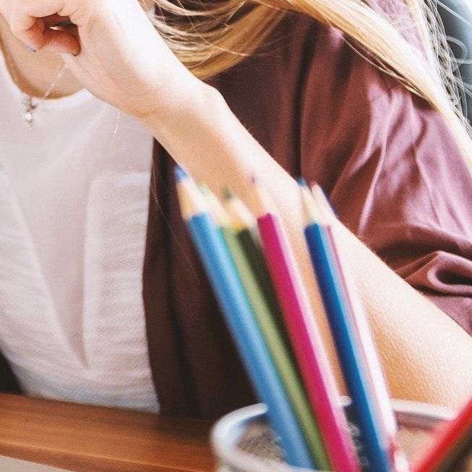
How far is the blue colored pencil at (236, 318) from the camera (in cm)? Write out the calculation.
Edge pixels: (180, 168), (301, 467)
Physical size across the view ≈ 9.2 cm
Apparent size = √((301 − 180)² + (467 − 168)²) = 323 px
Focal length ≈ 1190 px
Distance from the camera = focal length × physical size ÷ apparent size = 1190 × 9.2 ÷ 323 = 33.9 cm
